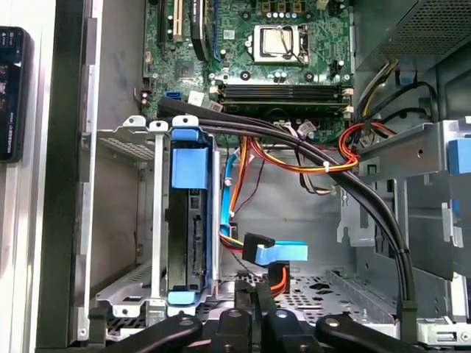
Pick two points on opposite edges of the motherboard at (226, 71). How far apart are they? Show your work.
Actual size ≈ 24.4 cm
Endpoints: (143, 71), (351, 71)
Apparent size = 351 - 143 = 208 px
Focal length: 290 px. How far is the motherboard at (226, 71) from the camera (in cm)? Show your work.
Distance from the camera = focal length · actual size / apparent size = 290 · 24.4 / 208 = 34.0 cm
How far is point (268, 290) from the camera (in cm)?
14.1
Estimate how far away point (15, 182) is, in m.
0.35
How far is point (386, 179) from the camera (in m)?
0.26
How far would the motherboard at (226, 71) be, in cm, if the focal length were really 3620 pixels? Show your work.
Distance from the camera = focal length · actual size / apparent size = 3620 · 24.4 / 208 = 424.7 cm
